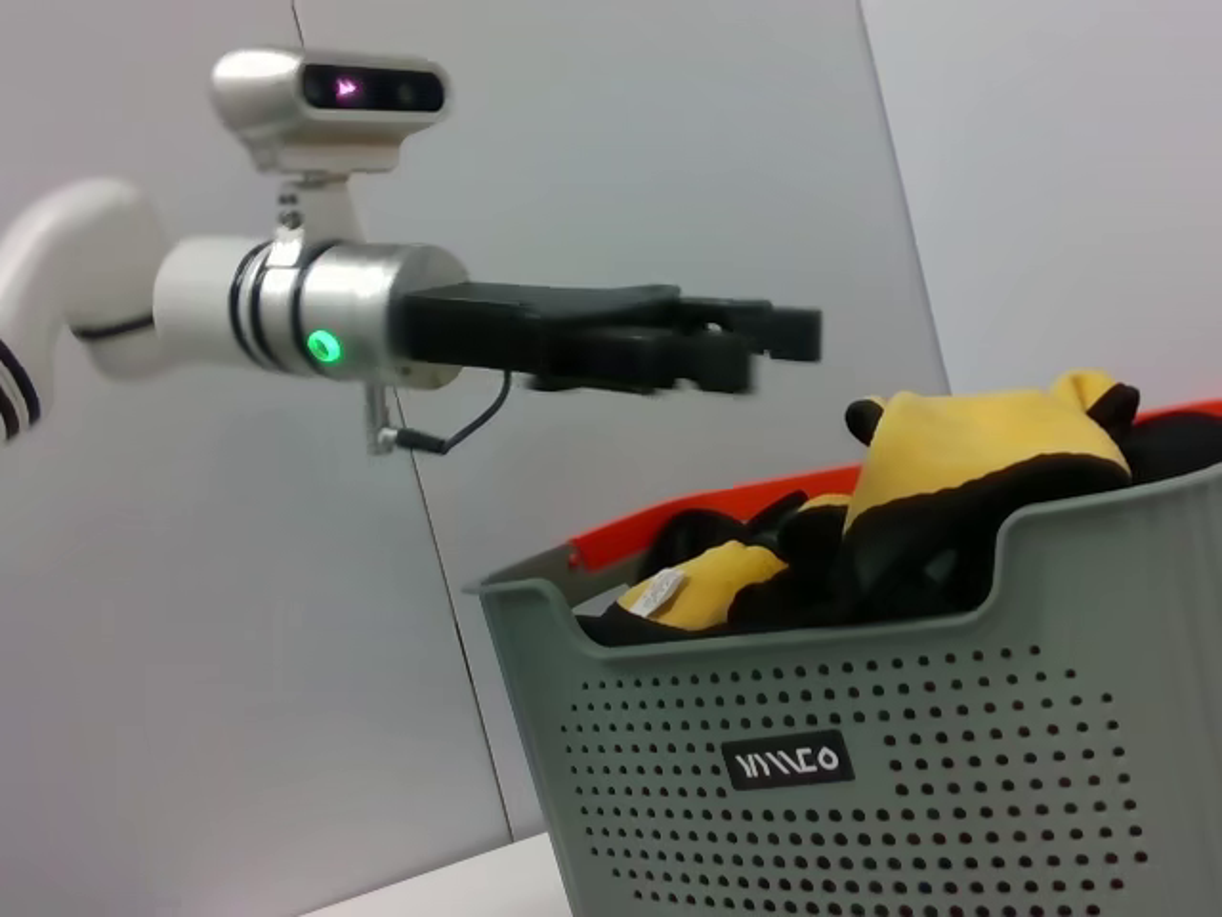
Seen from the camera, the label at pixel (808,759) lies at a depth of 48.0 cm.
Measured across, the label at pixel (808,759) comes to 2.3 cm.
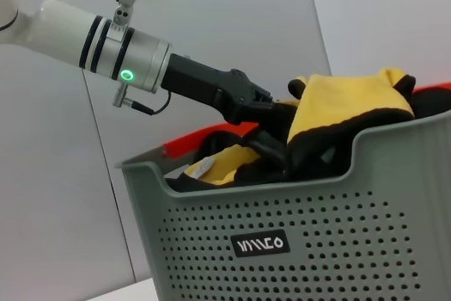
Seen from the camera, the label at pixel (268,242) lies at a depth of 48.1 cm.
